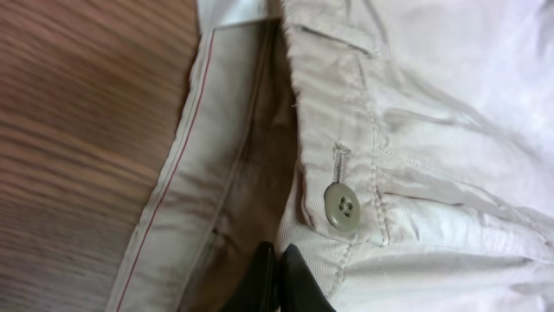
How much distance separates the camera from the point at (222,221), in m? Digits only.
0.172

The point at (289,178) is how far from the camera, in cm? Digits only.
17.1

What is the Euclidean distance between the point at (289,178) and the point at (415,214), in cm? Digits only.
8.9

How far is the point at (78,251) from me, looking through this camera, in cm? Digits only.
15.3

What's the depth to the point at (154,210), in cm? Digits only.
16.4

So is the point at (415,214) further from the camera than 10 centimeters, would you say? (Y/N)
Y

